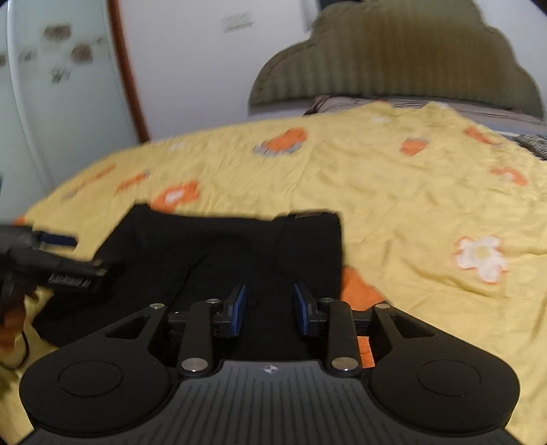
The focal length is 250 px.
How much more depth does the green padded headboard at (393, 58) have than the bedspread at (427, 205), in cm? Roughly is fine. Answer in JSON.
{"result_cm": 78}

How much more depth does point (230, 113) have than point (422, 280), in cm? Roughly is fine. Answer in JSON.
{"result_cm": 122}

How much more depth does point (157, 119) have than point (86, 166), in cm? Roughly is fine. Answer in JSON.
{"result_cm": 42}

